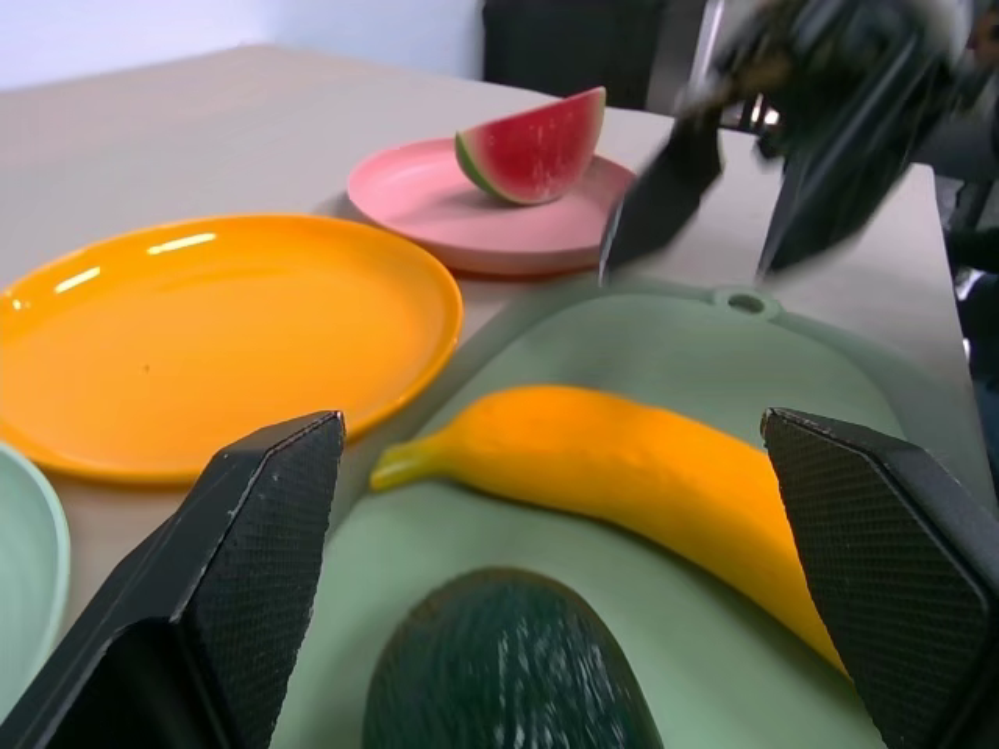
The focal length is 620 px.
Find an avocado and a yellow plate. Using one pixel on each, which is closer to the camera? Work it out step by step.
Avocado: at (504, 662), depth ≈ 10.6 cm
Yellow plate: at (164, 342), depth ≈ 26.0 cm
Depths: 10.6 < 26.0
Closer to the camera: avocado
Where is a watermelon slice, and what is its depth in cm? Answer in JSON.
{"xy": [525, 156], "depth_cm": 36.3}
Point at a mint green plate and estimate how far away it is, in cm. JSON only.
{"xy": [33, 521], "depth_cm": 16.1}
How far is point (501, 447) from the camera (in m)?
0.18
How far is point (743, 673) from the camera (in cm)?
14.9
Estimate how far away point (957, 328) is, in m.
0.28
